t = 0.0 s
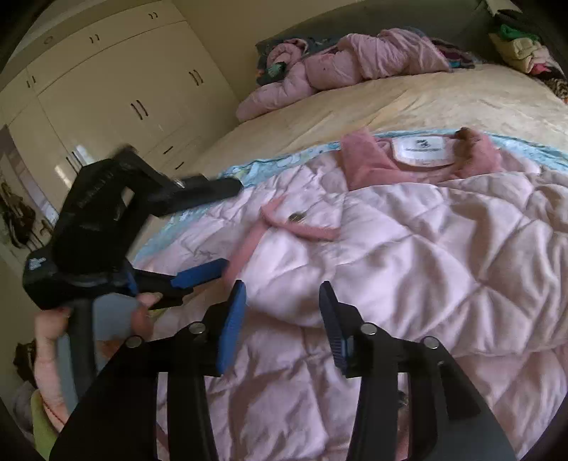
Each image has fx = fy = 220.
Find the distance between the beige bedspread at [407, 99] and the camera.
48.0 cm
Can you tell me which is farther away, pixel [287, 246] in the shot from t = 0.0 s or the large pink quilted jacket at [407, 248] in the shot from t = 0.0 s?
pixel [287, 246] in the shot from t = 0.0 s
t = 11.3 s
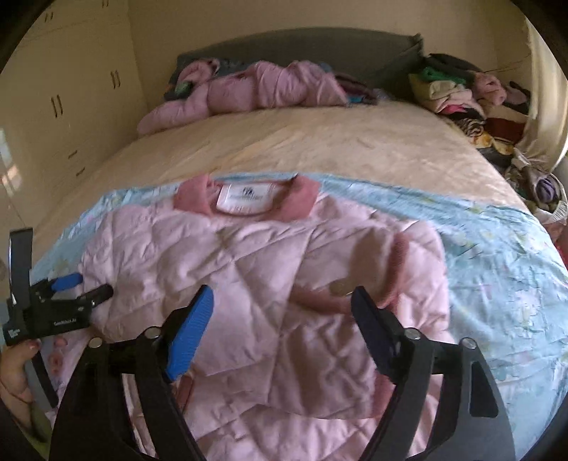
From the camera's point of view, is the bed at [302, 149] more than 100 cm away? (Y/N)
N
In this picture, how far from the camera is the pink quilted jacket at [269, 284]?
17.1 cm
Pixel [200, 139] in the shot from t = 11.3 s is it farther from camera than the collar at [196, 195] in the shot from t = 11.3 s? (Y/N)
Y
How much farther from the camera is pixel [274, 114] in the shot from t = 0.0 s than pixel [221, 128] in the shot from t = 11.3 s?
23.1 cm
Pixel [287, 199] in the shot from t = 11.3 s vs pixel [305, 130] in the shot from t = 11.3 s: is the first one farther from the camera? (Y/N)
N
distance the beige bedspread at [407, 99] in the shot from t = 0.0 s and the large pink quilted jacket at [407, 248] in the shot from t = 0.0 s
59.8 cm
